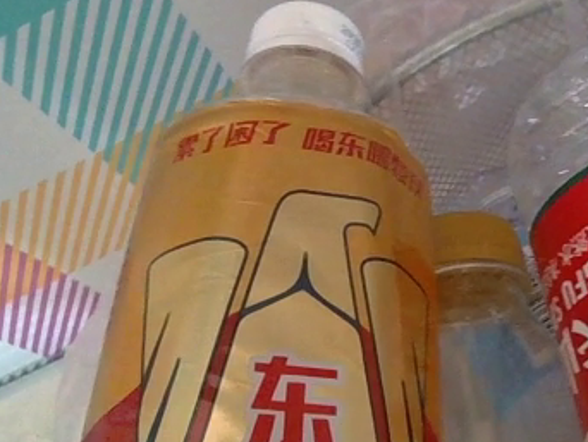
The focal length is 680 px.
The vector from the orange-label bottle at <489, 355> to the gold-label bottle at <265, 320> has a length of 6.7 cm.
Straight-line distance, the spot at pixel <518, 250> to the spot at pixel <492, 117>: 5.7 cm.
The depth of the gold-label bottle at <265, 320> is 10.9 cm.
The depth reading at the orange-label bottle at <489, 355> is 15.2 cm.
